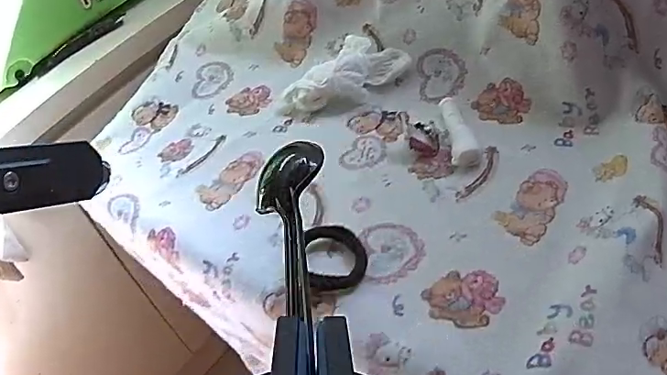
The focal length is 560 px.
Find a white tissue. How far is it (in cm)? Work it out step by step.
Position in the image: (357, 67)
Opposite edges: (326, 62), (361, 103)
Size in the image = √((361 − 326)² + (103 − 62)²) = 54 px
Actual size ≈ 3.4 cm
Depth = focal length × actual size ÷ size in the image = 560 × 3.4 ÷ 54 = 35.3 cm
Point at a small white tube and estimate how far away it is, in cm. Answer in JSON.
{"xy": [464, 150], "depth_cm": 27.7}
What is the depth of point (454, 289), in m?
0.232
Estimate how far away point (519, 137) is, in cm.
29.0
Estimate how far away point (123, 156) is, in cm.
37.7
